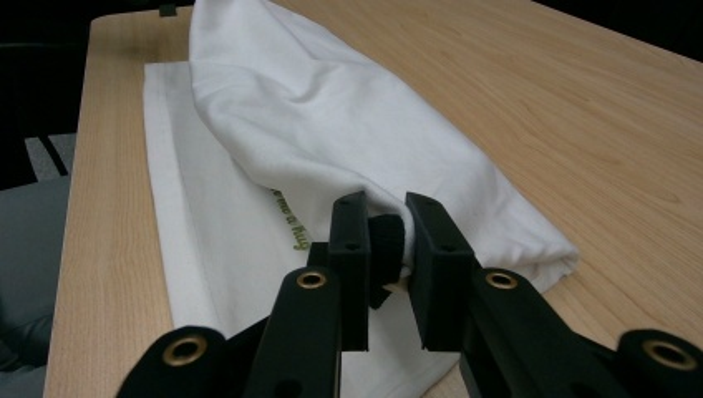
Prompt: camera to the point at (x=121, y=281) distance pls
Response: around 7.0 in

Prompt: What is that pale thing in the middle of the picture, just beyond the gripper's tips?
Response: It is a folded piece of white cloth with some green lettering on it.

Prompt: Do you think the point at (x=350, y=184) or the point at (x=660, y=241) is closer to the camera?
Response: the point at (x=350, y=184)

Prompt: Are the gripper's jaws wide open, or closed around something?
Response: Closed on the white cloth

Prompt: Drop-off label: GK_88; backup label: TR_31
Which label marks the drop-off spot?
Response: GK_88

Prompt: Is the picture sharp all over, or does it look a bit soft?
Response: A bit soft

